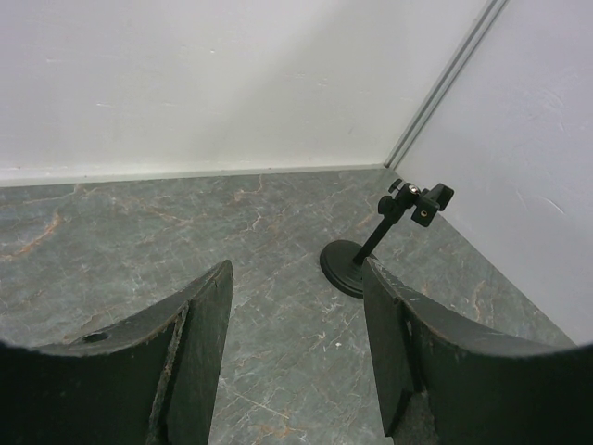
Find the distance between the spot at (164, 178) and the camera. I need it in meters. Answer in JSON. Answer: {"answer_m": 0.575}
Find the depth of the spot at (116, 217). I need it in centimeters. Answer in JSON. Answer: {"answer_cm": 48.1}
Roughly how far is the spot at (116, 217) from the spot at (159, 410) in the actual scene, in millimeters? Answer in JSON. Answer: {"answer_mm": 465}
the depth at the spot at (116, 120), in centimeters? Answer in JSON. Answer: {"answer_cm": 50.3}
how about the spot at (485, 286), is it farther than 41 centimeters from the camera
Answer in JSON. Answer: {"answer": true}
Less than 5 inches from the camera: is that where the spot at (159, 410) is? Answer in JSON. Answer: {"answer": true}
